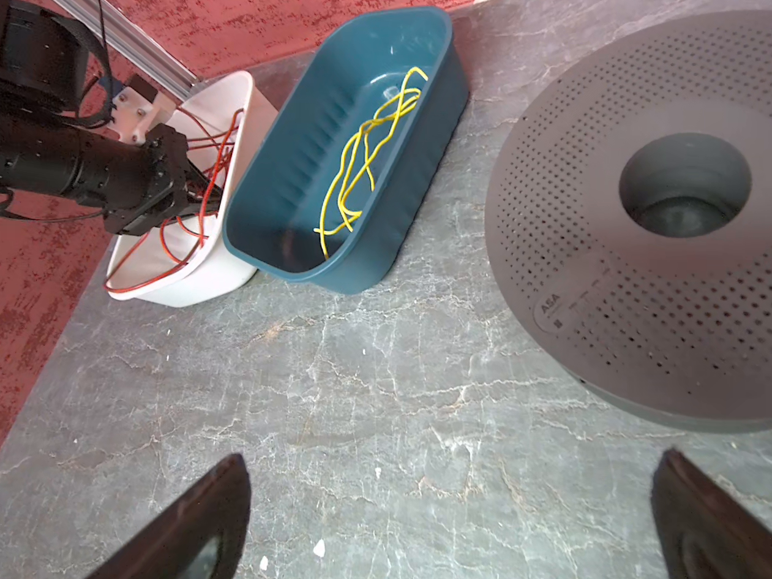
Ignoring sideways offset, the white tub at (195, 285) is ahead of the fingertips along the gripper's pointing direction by 27cm.
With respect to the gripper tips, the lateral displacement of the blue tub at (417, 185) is 2cm left.
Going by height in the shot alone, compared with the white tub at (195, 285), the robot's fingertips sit lower.
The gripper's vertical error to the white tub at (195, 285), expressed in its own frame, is 12cm down.
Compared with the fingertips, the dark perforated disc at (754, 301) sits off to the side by 13cm right.
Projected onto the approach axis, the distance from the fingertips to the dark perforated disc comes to 7cm.
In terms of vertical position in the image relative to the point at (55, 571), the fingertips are further up.
